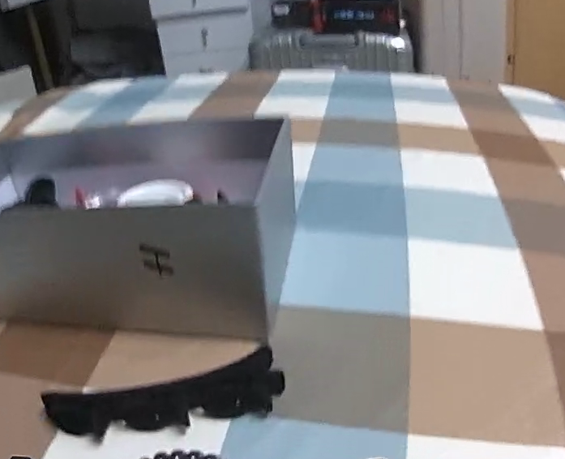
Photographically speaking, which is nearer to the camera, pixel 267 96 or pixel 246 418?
pixel 246 418

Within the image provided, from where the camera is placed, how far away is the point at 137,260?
18.7 centimetres

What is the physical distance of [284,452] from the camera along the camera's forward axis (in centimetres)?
15.5

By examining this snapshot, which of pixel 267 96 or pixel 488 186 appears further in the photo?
pixel 267 96

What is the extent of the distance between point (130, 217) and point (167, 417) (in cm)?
7.3

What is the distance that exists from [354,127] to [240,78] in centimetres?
21.6

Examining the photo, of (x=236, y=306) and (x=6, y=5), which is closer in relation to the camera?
(x=236, y=306)

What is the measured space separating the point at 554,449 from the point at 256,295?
12.7 cm

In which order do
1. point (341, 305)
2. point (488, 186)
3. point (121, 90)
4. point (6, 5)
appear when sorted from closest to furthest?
point (341, 305)
point (488, 186)
point (121, 90)
point (6, 5)

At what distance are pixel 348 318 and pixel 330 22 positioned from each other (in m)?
1.28

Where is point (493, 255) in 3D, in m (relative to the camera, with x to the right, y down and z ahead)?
(0.112, 0.009, 0.249)

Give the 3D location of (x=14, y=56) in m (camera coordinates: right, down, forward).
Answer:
(-1.052, -0.771, 1.770)

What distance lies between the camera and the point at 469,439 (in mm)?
155

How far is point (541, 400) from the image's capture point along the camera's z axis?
167 millimetres

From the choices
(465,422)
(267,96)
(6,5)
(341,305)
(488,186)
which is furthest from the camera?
(6,5)

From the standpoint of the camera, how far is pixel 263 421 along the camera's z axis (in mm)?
166

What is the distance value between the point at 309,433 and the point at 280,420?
0.038 feet

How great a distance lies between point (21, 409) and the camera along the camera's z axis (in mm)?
171

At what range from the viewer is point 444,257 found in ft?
0.81

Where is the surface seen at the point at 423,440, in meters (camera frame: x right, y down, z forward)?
(0.051, 0.070, 0.156)

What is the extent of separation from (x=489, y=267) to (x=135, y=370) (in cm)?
17.8

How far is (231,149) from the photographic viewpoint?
0.854 ft

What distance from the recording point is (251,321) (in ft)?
0.64
